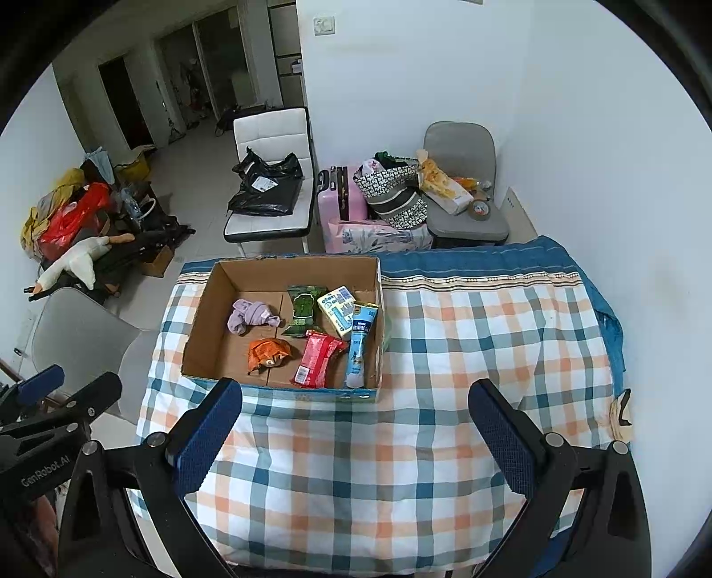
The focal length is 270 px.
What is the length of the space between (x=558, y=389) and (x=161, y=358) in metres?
0.89

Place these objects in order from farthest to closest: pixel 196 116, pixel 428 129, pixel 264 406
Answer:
pixel 196 116 > pixel 428 129 > pixel 264 406

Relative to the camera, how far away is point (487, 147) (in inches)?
43.32

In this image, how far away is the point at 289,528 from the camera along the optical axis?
324 millimetres

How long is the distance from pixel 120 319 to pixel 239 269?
2.516 ft

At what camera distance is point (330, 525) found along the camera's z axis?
33.9cm

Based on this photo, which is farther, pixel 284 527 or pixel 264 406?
pixel 264 406

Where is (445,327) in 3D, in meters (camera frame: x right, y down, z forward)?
(0.186, 0.051, 0.534)

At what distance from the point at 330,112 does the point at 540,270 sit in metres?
1.14

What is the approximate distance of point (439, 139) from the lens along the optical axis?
44.00 inches

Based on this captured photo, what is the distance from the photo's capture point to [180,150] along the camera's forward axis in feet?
9.50

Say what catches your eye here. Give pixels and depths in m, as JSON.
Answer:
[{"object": "open cardboard box", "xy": [200, 320], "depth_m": 0.457}, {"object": "crumpled lilac cloth", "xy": [252, 315], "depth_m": 0.512}, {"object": "light blue tube", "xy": [361, 349], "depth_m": 0.461}, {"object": "green packet", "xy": [304, 309], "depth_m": 0.516}, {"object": "red packet", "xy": [317, 359], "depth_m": 0.463}, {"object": "yellow-blue pack", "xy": [341, 311], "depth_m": 0.504}]

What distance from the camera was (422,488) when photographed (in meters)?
0.37

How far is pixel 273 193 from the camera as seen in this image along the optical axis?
120.5 cm

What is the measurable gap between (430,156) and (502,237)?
522 mm

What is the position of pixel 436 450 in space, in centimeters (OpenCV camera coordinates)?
(14.2, 25.5, 40.6)

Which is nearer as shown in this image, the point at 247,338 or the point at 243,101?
the point at 247,338

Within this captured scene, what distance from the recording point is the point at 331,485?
0.38m
